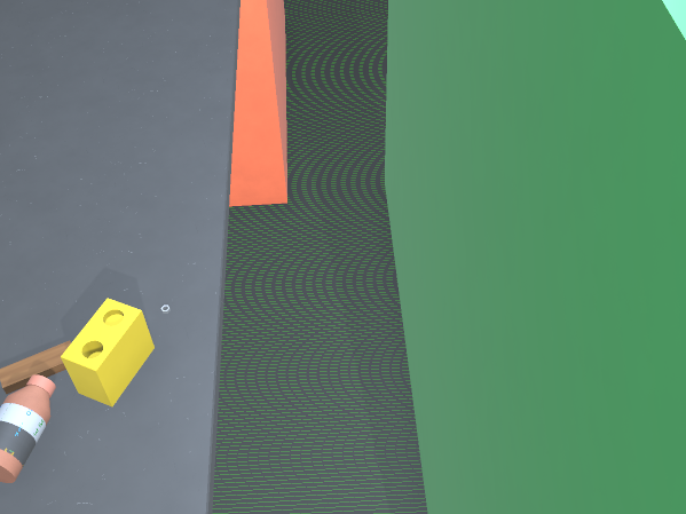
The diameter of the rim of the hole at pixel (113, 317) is 1 in.
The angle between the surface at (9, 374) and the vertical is 90°.
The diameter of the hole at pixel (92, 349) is 1 in.
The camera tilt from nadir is 42°.
